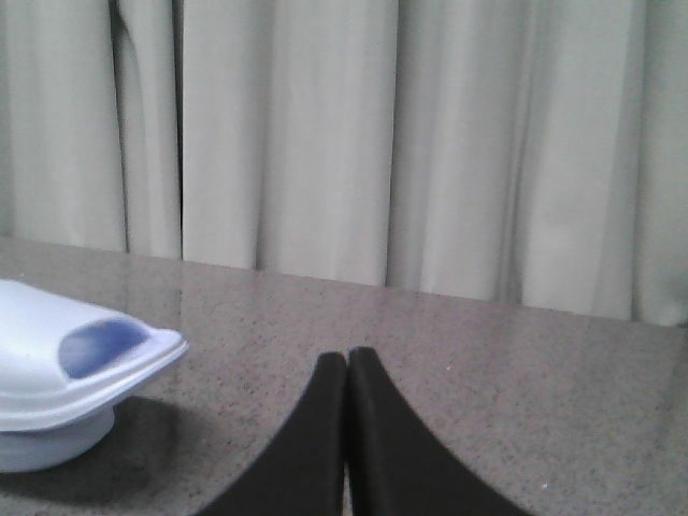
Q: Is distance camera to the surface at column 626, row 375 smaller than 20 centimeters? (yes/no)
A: no
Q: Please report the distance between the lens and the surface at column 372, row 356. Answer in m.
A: 0.109 meters
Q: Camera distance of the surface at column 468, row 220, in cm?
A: 63.4 centimeters
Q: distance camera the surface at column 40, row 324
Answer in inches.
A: 10.7 inches
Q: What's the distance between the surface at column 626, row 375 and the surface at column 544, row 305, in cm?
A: 17.0 centimeters
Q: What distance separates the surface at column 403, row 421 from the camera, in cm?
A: 8.3 centimeters
